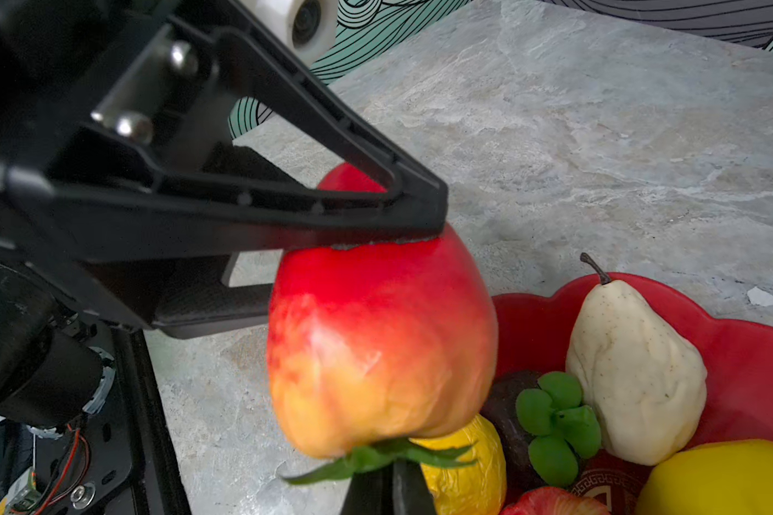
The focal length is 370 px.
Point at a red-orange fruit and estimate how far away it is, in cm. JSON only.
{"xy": [380, 349], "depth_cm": 7.4}
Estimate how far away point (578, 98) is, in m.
0.439
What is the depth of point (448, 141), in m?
0.440
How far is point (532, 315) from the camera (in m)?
0.243
